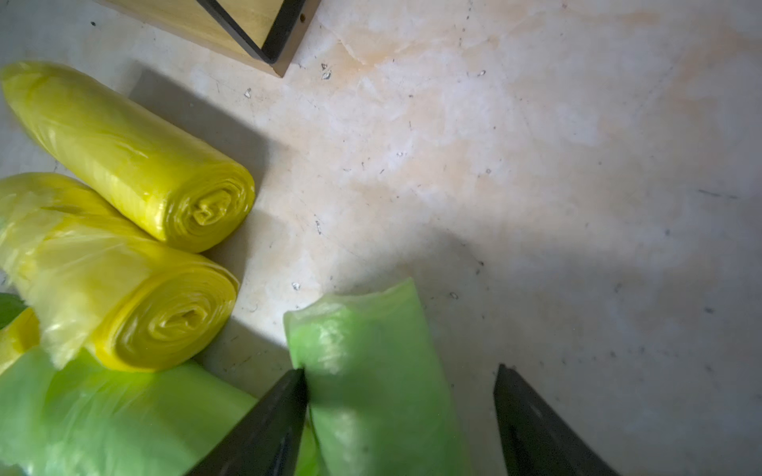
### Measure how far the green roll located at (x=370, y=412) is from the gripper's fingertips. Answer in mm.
~15 millimeters

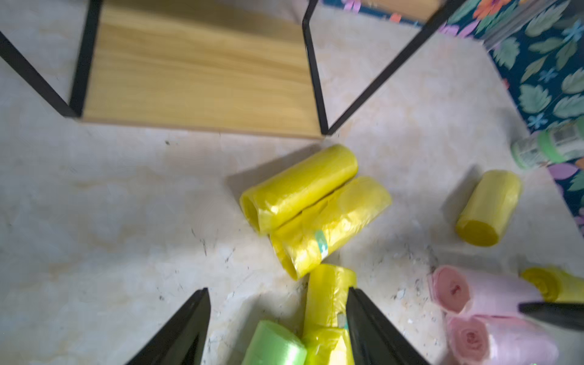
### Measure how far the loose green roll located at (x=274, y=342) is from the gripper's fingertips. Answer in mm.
~102 millimeters

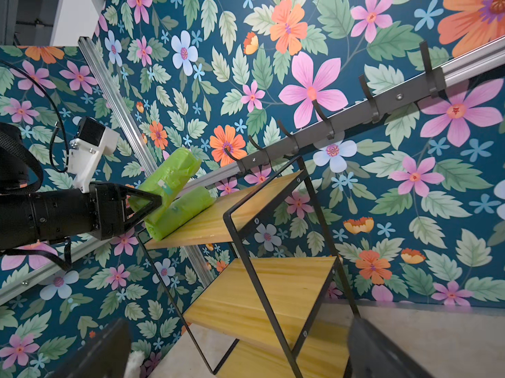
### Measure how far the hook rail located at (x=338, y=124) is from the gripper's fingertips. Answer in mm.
~431 millimeters

